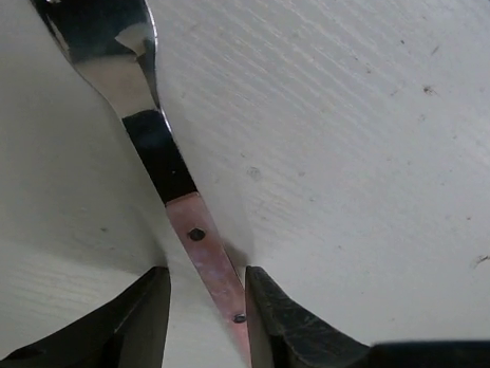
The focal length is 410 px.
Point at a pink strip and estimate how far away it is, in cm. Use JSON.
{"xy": [188, 213], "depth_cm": 13.5}
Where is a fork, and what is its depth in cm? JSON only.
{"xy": [94, 10], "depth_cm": 9.6}
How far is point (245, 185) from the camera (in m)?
0.132
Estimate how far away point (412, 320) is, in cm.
19.0
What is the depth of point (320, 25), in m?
0.105
